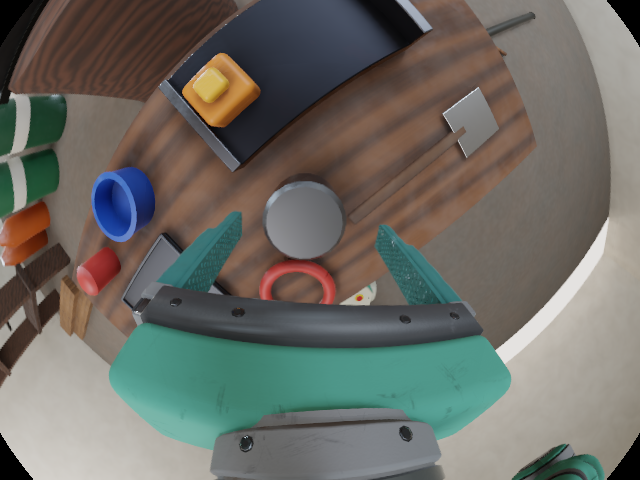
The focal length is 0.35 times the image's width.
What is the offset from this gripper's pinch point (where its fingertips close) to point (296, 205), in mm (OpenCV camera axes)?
(-15, -25, 15)

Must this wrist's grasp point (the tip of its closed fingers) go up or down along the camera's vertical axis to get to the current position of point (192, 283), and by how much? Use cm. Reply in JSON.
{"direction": "down", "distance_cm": 3.2}

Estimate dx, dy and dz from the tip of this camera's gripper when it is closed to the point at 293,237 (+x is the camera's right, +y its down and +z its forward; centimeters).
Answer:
(-1.9, 0.7, 2.9)

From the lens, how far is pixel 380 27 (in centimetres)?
16.5

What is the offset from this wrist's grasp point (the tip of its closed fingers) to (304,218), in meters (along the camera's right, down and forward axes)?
(-0.007, -0.012, 0.021)

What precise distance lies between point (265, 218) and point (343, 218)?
81 mm

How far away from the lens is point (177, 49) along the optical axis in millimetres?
460

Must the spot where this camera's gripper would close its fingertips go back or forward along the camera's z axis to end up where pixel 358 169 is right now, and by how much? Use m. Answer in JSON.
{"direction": "forward", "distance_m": 0.066}

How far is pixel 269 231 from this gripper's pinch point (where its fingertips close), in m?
0.051

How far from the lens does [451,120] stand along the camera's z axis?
24.0 cm

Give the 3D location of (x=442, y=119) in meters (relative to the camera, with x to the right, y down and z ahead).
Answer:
(0.168, -0.166, 0.247)

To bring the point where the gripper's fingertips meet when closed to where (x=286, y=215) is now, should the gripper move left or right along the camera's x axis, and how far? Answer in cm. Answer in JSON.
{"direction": "left", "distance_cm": 2.5}

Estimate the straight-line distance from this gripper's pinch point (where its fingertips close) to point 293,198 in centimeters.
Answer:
3.8

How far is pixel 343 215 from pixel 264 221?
0.272 ft

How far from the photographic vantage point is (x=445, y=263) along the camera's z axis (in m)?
1.345

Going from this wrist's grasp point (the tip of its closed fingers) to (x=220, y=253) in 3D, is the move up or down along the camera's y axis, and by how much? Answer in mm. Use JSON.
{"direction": "down", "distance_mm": 19}

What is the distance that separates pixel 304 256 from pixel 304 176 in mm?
90

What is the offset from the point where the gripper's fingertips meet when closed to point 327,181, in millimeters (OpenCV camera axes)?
(18, -64, 69)

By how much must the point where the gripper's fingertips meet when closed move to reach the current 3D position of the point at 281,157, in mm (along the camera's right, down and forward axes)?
(-39, -92, 54)

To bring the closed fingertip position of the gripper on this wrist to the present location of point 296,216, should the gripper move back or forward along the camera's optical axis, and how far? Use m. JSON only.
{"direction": "forward", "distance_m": 0.020}
